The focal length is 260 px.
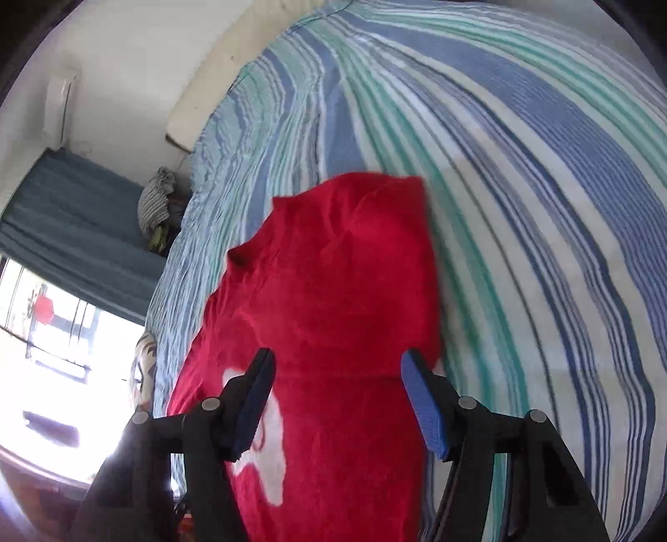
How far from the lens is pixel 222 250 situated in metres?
0.494

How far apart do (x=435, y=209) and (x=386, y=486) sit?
19.5 centimetres

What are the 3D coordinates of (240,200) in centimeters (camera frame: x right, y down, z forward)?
(-22.9, -20.9, 54.6)

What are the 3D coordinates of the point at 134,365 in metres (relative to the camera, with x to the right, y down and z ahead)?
(-0.923, 0.341, 0.852)

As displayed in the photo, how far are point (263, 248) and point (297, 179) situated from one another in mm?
109

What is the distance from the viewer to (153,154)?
156.0cm

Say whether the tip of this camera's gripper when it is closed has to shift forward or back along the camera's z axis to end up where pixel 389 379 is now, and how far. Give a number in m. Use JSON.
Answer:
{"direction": "forward", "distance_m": 0.029}

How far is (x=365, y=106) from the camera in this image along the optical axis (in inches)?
11.23

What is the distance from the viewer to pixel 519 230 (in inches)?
4.90

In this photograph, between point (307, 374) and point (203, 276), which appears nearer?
point (307, 374)

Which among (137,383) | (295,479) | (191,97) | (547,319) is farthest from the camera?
(191,97)

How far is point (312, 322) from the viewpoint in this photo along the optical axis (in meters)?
0.211

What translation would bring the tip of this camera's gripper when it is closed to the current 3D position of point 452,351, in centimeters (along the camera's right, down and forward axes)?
(6.8, 0.1, 1.0)

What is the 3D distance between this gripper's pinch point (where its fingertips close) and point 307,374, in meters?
0.082

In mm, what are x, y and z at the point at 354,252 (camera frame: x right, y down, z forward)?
(14, -29, 199)

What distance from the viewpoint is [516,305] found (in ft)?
0.387

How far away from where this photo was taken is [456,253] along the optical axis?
0.154 metres

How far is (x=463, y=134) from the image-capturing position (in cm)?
16.5

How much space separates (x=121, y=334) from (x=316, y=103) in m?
2.277

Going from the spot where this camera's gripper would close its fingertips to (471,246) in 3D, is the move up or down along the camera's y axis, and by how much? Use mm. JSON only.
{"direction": "up", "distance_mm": 64}

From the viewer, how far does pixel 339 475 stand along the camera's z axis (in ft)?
0.482

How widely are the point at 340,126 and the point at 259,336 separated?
300mm

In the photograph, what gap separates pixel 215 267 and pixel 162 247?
1889 mm

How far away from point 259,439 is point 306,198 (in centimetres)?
26.5

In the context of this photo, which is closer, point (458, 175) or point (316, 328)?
point (458, 175)

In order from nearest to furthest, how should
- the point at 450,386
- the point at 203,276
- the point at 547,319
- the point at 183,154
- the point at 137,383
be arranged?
the point at 450,386, the point at 547,319, the point at 203,276, the point at 137,383, the point at 183,154

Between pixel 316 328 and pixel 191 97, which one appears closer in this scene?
pixel 316 328
